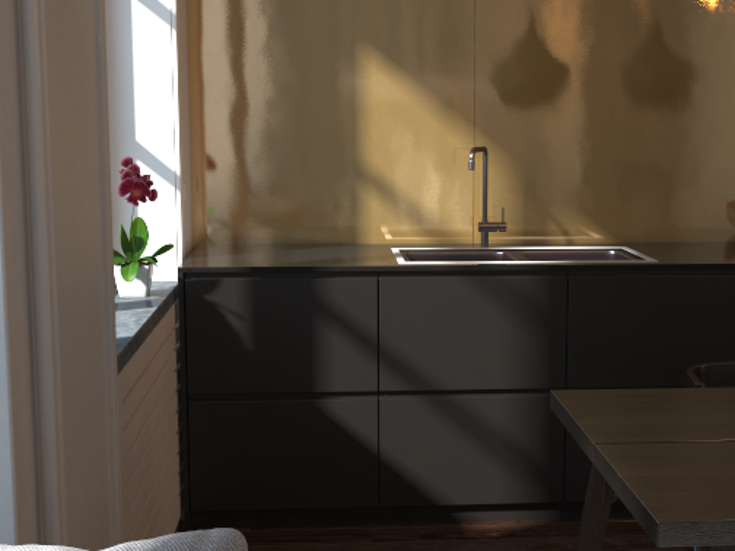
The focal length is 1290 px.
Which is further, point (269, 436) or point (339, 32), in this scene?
point (339, 32)

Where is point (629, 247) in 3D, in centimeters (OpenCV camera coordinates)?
(98, -11, 479)

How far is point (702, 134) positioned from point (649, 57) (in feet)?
1.19

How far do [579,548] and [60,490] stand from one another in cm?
152

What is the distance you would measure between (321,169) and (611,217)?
1.13 meters

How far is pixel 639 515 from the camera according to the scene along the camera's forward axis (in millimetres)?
2344

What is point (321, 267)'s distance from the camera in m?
4.21

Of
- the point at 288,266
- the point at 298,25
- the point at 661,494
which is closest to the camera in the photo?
the point at 661,494

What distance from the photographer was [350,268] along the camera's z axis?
166 inches

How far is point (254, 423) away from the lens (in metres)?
4.27

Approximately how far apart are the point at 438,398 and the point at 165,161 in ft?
3.97

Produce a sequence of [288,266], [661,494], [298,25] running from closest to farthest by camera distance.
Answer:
[661,494], [288,266], [298,25]

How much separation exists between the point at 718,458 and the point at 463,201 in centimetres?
241

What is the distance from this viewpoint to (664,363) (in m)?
4.29

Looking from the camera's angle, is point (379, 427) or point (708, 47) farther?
point (708, 47)

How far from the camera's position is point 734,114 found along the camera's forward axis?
4900 mm

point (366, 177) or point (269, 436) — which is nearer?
point (269, 436)

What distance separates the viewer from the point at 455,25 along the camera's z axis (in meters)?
4.83

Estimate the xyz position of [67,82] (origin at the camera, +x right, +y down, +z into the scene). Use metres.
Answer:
(-0.58, -0.37, 2.56)

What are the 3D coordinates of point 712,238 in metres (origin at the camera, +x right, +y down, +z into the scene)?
(1.34, -0.15, 4.96)

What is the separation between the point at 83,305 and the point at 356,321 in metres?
1.64

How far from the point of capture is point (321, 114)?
4.85 metres

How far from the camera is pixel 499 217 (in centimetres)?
492
